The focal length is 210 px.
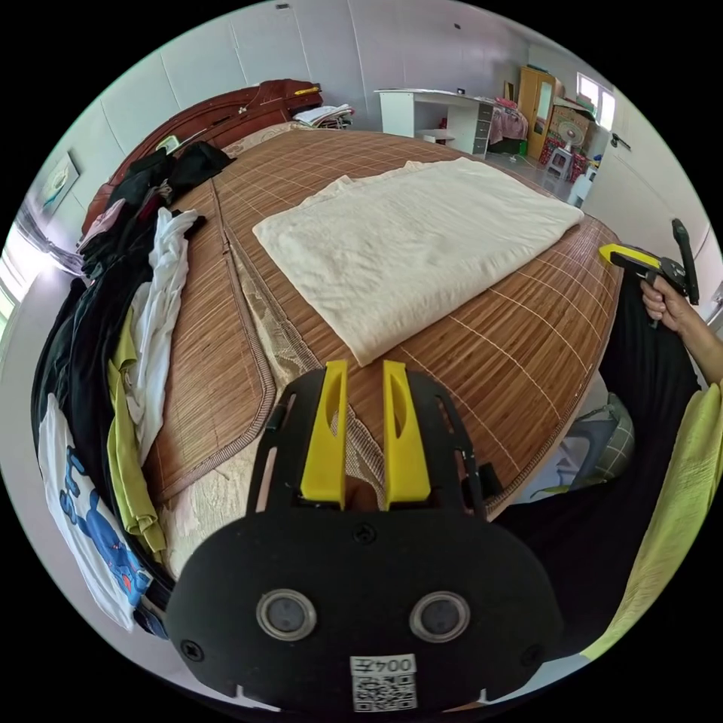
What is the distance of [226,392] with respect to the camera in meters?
0.210

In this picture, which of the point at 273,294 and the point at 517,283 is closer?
the point at 517,283

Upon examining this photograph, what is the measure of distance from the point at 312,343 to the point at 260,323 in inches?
3.19

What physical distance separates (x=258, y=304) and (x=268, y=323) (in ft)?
0.137

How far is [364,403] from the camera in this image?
17.6 centimetres

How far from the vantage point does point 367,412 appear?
0.171 metres

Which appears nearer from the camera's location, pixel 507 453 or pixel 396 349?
pixel 507 453

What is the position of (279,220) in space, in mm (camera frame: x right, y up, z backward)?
(-153, 267, -314)

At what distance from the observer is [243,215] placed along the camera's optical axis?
37.1 centimetres

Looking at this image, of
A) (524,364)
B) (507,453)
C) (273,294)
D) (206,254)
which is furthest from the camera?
(206,254)

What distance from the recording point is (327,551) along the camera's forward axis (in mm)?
41

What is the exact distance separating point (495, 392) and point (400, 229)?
0.263 metres

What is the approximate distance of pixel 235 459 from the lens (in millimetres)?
172

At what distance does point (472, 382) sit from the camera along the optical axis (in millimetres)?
160

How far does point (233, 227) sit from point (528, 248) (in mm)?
559

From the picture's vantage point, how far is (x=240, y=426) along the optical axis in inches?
7.40

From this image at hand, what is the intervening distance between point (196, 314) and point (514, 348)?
42.5 centimetres

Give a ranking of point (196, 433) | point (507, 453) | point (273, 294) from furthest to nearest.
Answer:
point (273, 294)
point (196, 433)
point (507, 453)

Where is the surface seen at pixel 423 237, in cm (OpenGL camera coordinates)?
(8.5, 18.5, -26.3)

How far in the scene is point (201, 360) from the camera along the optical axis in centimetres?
23.6

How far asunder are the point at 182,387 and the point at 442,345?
12.76 inches

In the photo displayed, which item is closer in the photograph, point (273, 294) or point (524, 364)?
point (524, 364)

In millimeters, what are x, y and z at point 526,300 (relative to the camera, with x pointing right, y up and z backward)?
(179, 74, -186)
